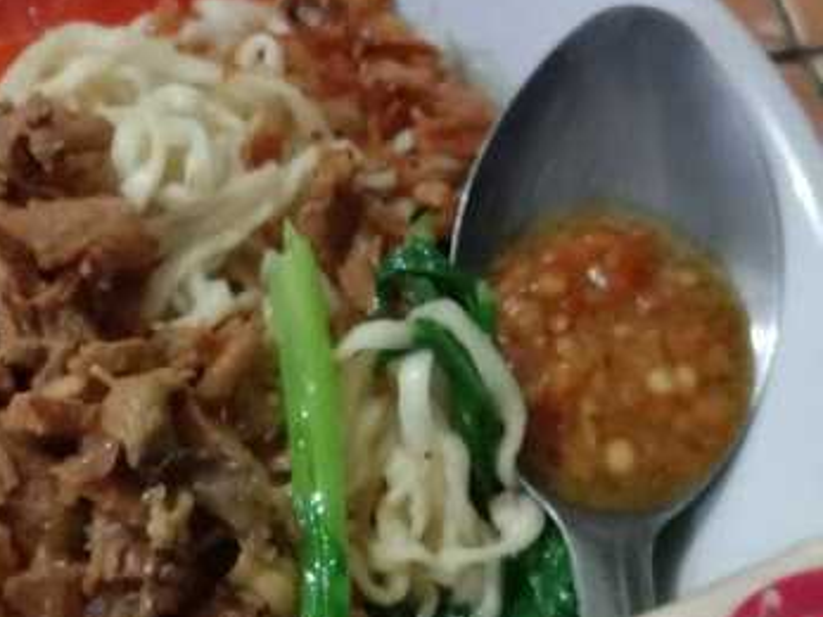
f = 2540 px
How wide is the spoon bowl at (634,160), so I know how far to open the claw (centimetres)? Tell me briefly.

roughly 3.9 centimetres

How far apart, point to point, are the spoon bowl at (634,160) and the green leafy vegetable at (314,456) (centimetres)? Answer in a sentence.

My estimate is 6.0 centimetres.

Check the length of the spoon bowl at (634,160). Measure in centimetres. Tell me briefly.

Roughly 6.3 centimetres at its longest.

